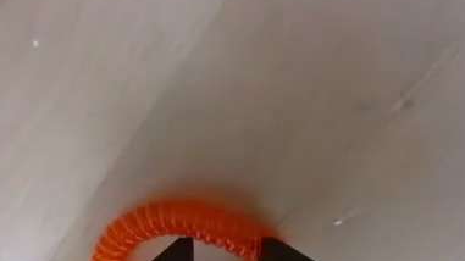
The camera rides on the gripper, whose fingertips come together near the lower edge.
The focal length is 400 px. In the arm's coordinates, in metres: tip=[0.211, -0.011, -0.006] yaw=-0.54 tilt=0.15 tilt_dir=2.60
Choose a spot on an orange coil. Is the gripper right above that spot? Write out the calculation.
Orange coil: pixel (192, 218)
Going straight down, the gripper lands at: (226, 249)
Gap right in the picture ≈ -0.010 m
Gap up in the picture ≈ 0.009 m
Picture right, in the arm's axes = (cos(yaw), sin(yaw)) = (cos(-0.54), sin(-0.54)) = (0.858, -0.514)
Picture up, in the arm's axes = (-sin(yaw), cos(yaw)) = (0.514, 0.858)
Move = gap right * picture right + gap up * picture up = -0.010 * (0.858, -0.514) + 0.009 * (0.514, 0.858) = (-0.004, 0.013) m
New position = tip + move = (0.211, -0.011) + (-0.004, 0.013) = (0.207, 0.002) m
Length of the move = sqrt((-0.004)^2 + 0.013^2) = 0.014 m
Lined up (within 0.02 m)? 0.014 < 0.02, so yes
